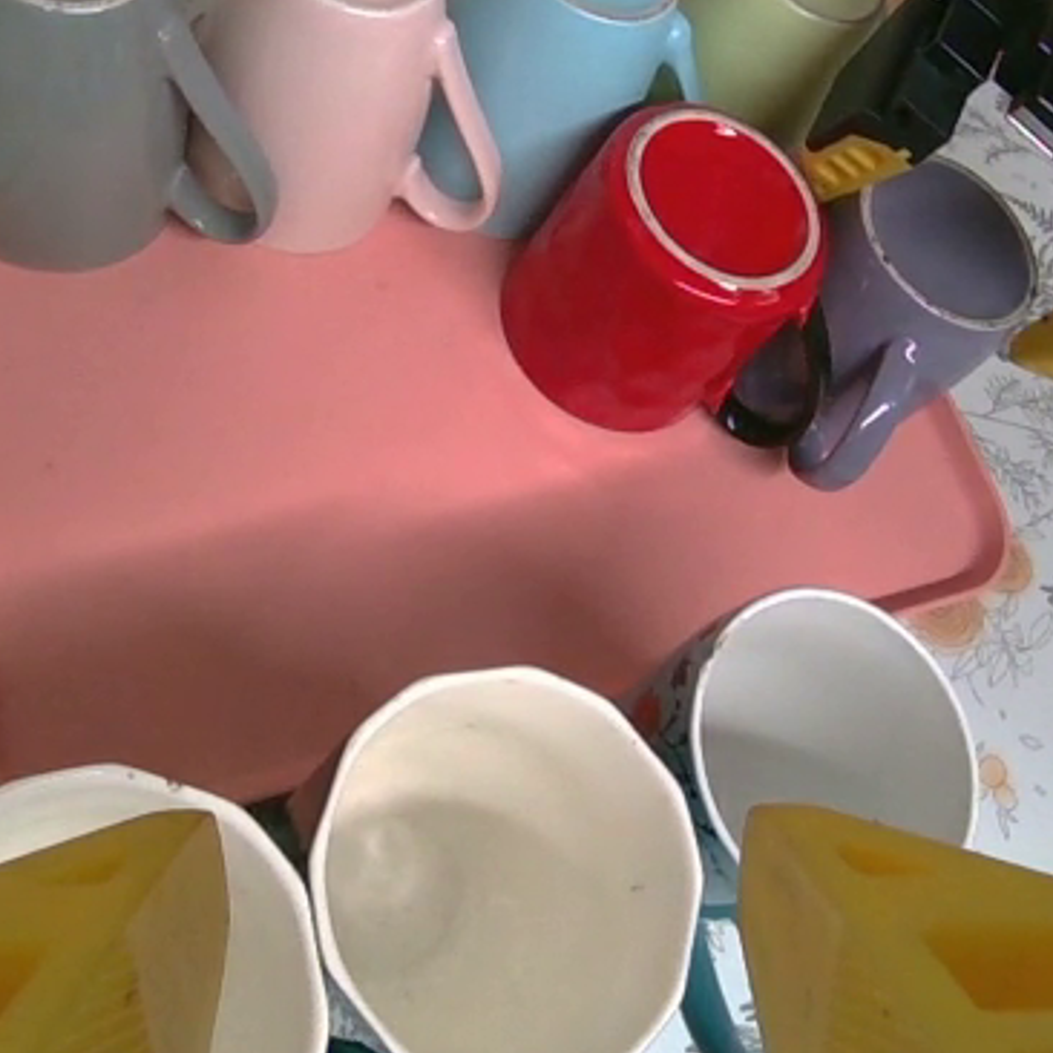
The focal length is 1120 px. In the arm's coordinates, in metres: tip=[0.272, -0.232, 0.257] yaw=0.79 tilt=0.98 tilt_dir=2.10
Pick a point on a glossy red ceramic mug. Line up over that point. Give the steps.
Glossy red ceramic mug: pixel (663, 269)
Spot straight below the gripper: (171, 974)
Error right in the picture ≈ 0.116 m
Error up in the picture ≈ 0.191 m
Picture right, in the arm's axes = (cos(yaw), sin(yaw)) = (cos(0.79), sin(0.79)) = (0.704, 0.710)
Picture up, in the arm's axes = (-sin(yaw), cos(yaw)) = (-0.710, 0.704)
Move = error right × picture right + error up × picture up = 0.116 × (0.704, 0.710) + 0.191 × (-0.710, 0.704) = (-0.054, 0.217) m
New position = tip + move = (0.272, -0.232) + (-0.054, 0.217) = (0.218, -0.015) m
Distance to move = √((-0.054)² + 0.217²) = 0.224 m
Lined up already (within 0.02 m)? 0.224 ≥ 0.02, so no
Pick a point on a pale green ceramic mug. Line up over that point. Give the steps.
Pale green ceramic mug: pixel (778, 10)
Spot straight below the gripper: (171, 974)
Error right in the picture ≈ 0.160 m
Error up in the picture ≈ 0.296 m
Picture right, in the arm's axes = (cos(yaw), sin(yaw)) = (cos(0.79), sin(0.79)) = (0.704, 0.710)
Picture up, in the arm's axes = (-sin(yaw), cos(yaw)) = (-0.710, 0.704)
Move = error right × picture right + error up × picture up = 0.160 × (0.704, 0.710) + 0.296 × (-0.710, 0.704) = (-0.098, 0.322) m
New position = tip + move = (0.272, -0.232) + (-0.098, 0.322) = (0.174, 0.090) m
Distance to move = √((-0.098)² + 0.322²) = 0.337 m
Lined up already (within 0.02 m)? 0.337 ≥ 0.02, so no
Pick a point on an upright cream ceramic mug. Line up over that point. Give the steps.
Upright cream ceramic mug: pixel (507, 884)
Spot straight below the gripper: (171, 974)
Error right in the picture ≈ 0.082 m
Error up in the picture ≈ 0.021 m
Picture right, in the arm's axes = (cos(yaw), sin(yaw)) = (cos(0.79), sin(0.79)) = (0.704, 0.710)
Picture up, in the arm's axes = (-sin(yaw), cos(yaw)) = (-0.710, 0.704)
Move = error right × picture right + error up × picture up = 0.082 × (0.704, 0.710) + 0.021 × (-0.710, 0.704) = (0.043, 0.073) m
New position = tip + move = (0.272, -0.232) + (0.043, 0.073) = (0.315, -0.159) m
Distance to move = √(0.043² + 0.073²) = 0.085 m
Lined up already (within 0.02 m)? 0.085 ≥ 0.02, so no
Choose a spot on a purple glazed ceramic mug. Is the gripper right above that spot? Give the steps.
Purple glazed ceramic mug: pixel (916, 280)
Spot straight below the gripper: (171, 974)
Error right in the picture ≈ 0.209 m
Error up in the picture ≈ 0.204 m
Picture right, in the arm's axes = (cos(yaw), sin(yaw)) = (cos(0.79), sin(0.79)) = (0.704, 0.710)
Picture up, in the arm's axes = (-sin(yaw), cos(yaw)) = (-0.710, 0.704)
Move = error right × picture right + error up × picture up = 0.209 × (0.704, 0.710) + 0.204 × (-0.710, 0.704) = (0.002, 0.292) m
New position = tip + move = (0.272, -0.232) + (0.002, 0.292) = (0.274, 0.060) m
Distance to move = √(0.002² + 0.292²) = 0.292 m
Lined up (within 0.02 m)? 0.292 ≥ 0.02, so no
